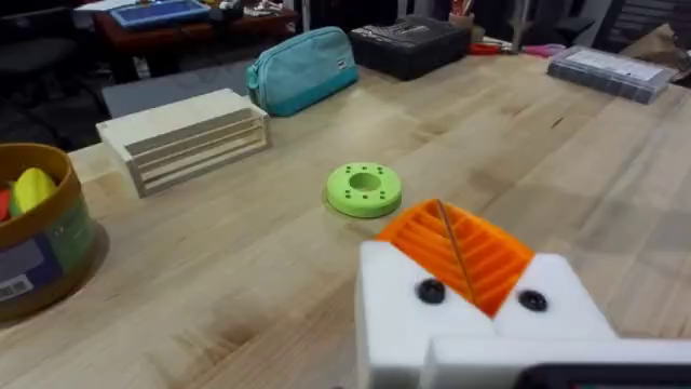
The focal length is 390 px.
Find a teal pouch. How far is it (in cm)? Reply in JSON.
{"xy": [306, 68], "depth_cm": 64.3}
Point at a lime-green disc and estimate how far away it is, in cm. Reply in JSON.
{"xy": [363, 184], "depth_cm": 47.8}
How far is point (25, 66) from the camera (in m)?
1.984
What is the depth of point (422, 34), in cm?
79.9
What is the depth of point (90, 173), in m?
0.498
